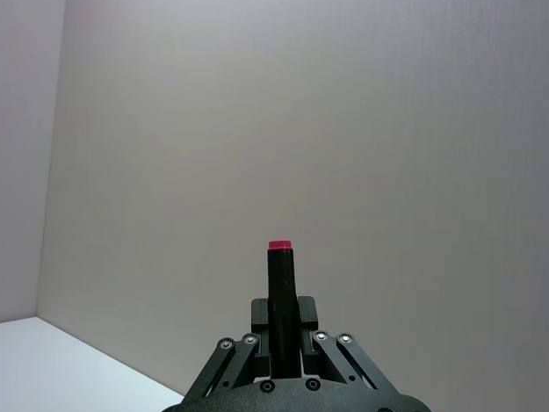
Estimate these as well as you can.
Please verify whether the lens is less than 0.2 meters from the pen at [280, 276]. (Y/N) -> Y.
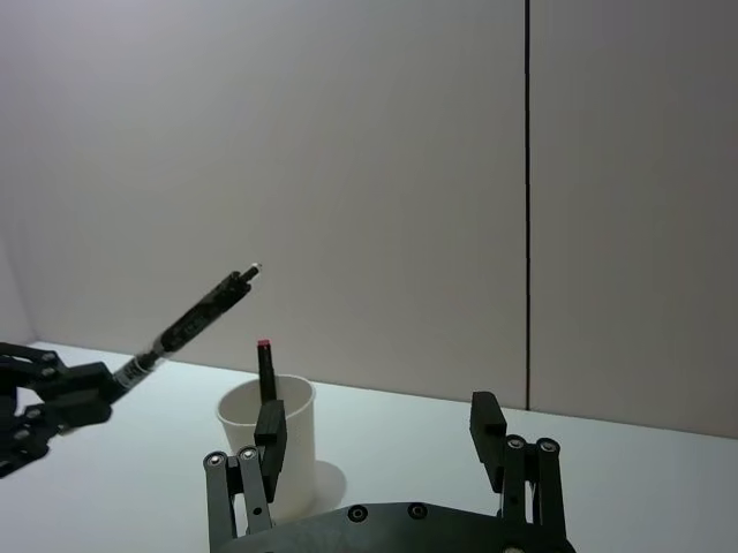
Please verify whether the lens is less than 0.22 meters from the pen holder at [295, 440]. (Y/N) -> N.
